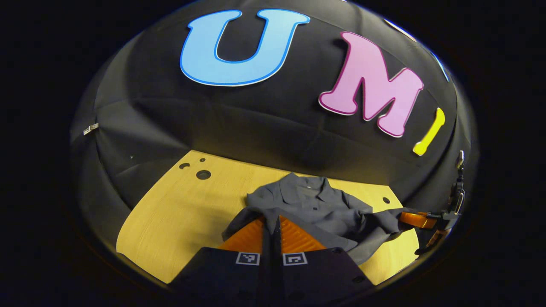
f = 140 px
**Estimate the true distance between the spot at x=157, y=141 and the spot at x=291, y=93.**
580mm.

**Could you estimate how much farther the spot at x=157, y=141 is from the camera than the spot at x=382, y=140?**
77mm.

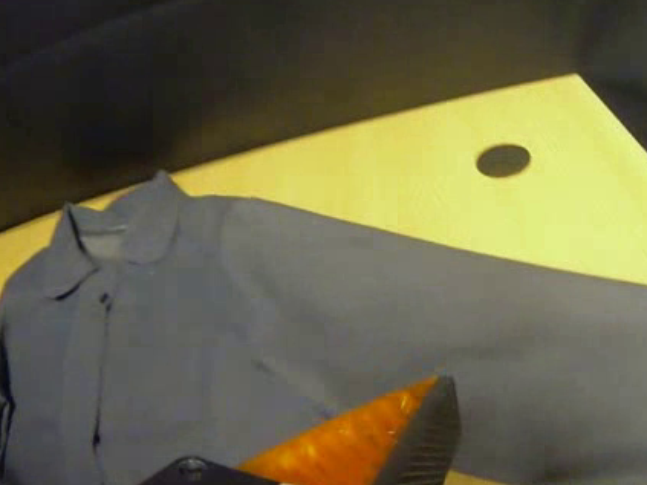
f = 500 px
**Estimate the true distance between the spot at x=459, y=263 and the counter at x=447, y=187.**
104mm.

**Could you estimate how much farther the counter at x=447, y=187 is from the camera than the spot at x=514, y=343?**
126mm.

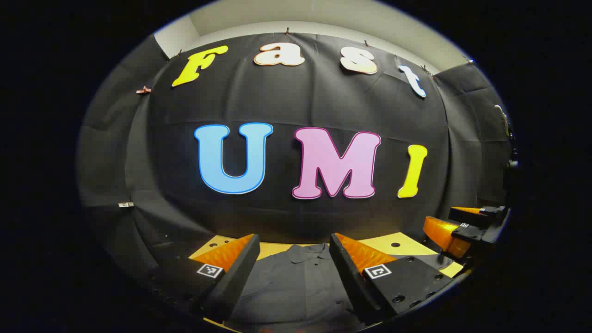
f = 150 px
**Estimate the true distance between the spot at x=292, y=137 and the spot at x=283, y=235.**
511mm.

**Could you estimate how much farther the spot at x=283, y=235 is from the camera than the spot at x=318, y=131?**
122mm.

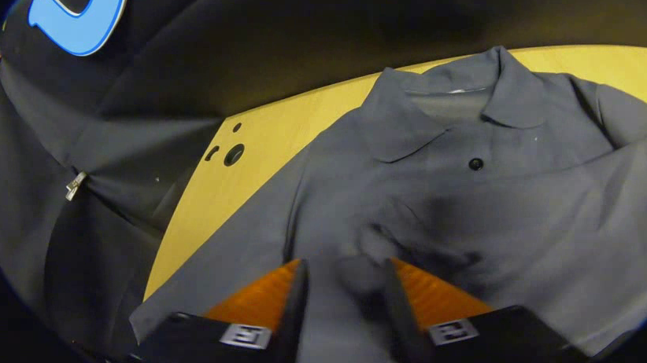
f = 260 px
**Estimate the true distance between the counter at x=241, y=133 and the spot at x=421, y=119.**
359mm.

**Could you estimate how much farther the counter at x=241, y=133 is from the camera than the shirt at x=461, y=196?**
288mm.

